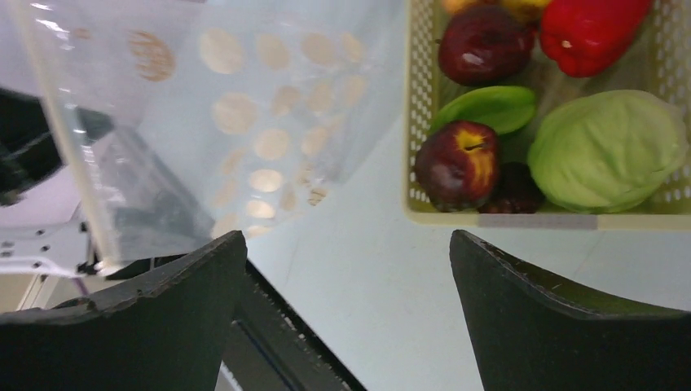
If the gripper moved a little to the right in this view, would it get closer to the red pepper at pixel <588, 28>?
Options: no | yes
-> yes
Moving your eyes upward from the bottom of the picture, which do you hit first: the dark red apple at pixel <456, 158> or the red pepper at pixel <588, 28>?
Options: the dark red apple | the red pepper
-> the dark red apple
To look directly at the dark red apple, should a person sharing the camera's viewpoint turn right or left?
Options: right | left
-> right
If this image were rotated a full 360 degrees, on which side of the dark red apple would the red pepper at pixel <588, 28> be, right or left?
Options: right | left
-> right
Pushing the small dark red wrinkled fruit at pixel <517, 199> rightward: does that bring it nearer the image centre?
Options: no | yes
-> no
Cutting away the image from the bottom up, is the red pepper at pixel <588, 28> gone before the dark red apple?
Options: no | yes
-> no
